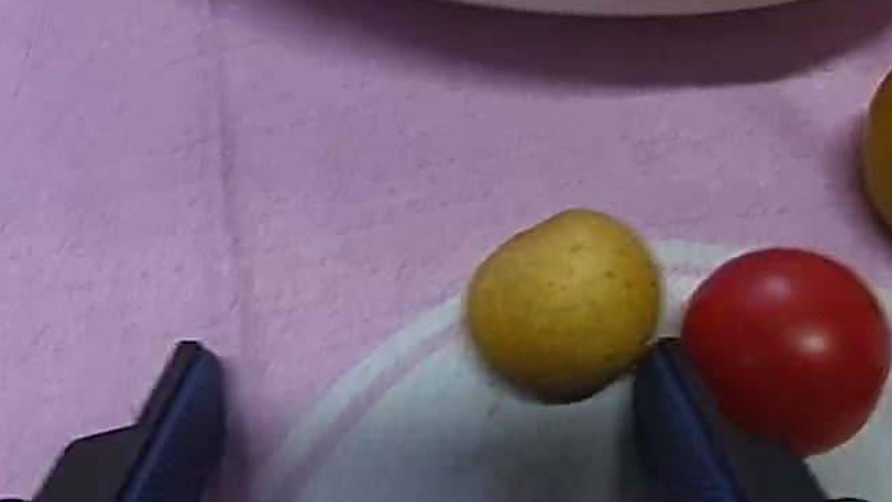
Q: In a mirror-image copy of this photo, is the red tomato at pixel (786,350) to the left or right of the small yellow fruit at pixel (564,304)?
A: left
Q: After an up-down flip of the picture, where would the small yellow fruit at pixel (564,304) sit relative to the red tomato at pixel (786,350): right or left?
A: left
